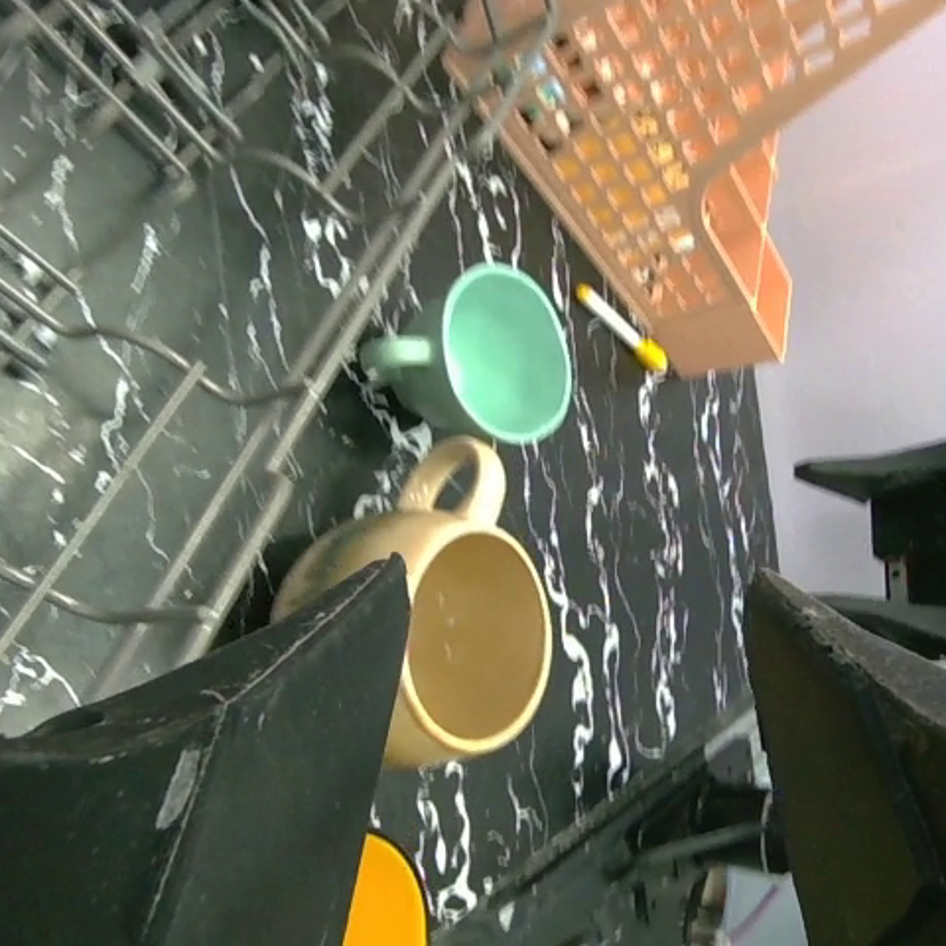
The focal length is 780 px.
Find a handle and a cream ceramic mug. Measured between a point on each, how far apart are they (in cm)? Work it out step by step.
Handle: at (391, 353), depth ≈ 32.3 cm
Cream ceramic mug: at (479, 639), depth ≈ 33.2 cm
Offset across the image ≈ 12.7 cm
Depth offset = 33.2 - 32.3 = 0.9 cm
Total distance = √(offset across the image² + depth offset²) = √(12.7² + 0.9²) = 12.7 cm
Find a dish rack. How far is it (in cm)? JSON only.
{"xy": [649, 117], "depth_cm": 45.0}
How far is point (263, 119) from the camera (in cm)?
33.9
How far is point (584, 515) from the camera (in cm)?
51.5
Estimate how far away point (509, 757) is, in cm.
42.9
